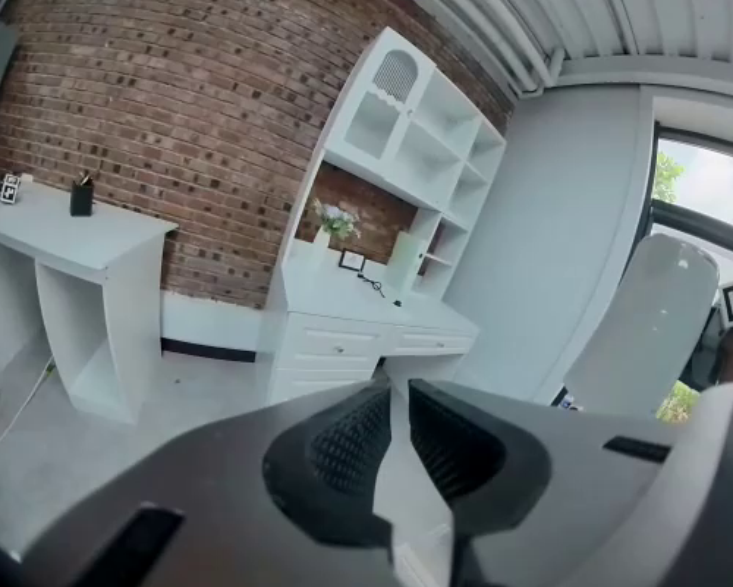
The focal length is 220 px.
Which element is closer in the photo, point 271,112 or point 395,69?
point 395,69

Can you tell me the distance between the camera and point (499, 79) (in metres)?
1.171

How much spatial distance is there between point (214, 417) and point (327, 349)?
77.9 cm

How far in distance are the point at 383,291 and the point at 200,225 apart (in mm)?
1029

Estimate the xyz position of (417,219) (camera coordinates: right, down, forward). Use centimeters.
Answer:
(32.2, -47.9, 135.0)

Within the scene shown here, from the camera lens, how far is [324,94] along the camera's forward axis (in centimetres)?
91.9

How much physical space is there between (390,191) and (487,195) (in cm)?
97.0

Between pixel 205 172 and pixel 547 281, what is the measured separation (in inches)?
79.72

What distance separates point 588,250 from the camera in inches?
35.31

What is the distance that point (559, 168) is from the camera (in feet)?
3.431

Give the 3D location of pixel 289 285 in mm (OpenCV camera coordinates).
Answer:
(-286, -27, 815)

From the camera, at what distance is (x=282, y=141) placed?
973mm

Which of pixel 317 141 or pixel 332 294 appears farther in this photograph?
pixel 317 141

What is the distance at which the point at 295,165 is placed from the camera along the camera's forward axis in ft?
3.455

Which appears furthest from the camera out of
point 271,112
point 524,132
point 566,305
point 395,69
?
point 524,132

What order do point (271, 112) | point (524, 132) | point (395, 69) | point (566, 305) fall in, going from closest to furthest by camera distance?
1. point (395, 69)
2. point (271, 112)
3. point (566, 305)
4. point (524, 132)

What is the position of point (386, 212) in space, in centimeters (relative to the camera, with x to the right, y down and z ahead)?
(12.2, -53.0, 137.4)

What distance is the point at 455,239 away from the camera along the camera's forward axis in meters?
1.397

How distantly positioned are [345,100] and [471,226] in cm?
105.4

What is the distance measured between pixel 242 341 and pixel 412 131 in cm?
156.3

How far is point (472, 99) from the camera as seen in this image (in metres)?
1.191

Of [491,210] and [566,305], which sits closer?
[566,305]

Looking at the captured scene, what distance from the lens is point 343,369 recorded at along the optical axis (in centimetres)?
86.1
